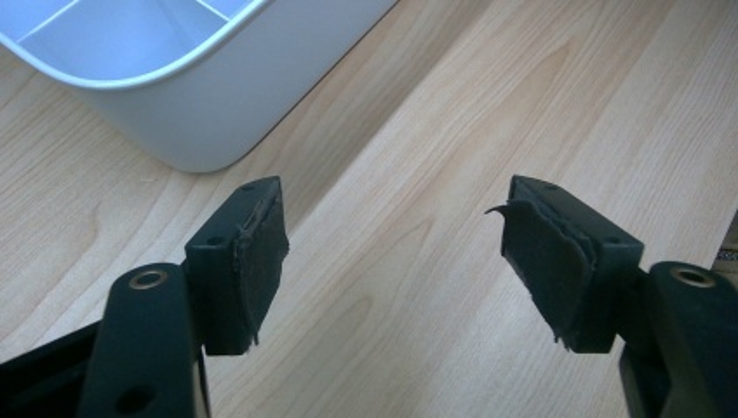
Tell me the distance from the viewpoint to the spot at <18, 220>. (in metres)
0.179 m
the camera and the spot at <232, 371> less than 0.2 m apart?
Yes
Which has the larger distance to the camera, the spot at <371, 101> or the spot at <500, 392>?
The spot at <371, 101>
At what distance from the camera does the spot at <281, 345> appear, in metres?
0.166 m
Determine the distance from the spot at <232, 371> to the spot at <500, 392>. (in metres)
0.116 m
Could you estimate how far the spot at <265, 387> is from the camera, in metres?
0.160 m
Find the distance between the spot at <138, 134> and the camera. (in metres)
0.145 m
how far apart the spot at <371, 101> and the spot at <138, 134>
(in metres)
0.115 m
